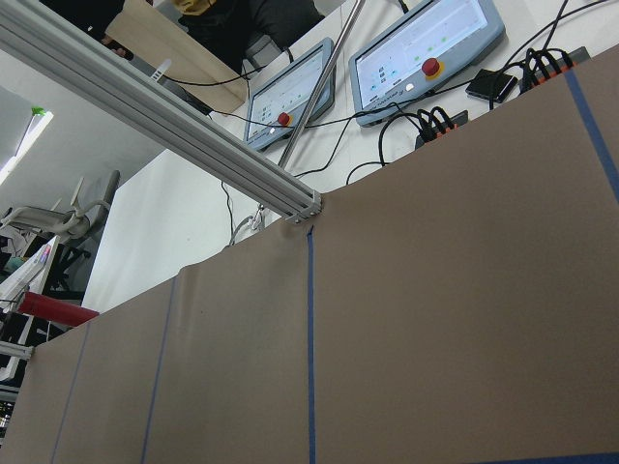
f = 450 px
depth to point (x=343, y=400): 54 centimetres
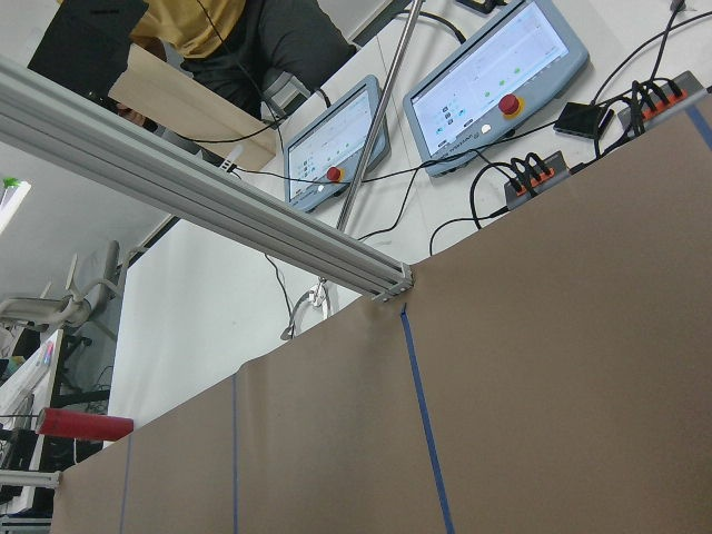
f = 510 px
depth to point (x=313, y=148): 115 centimetres
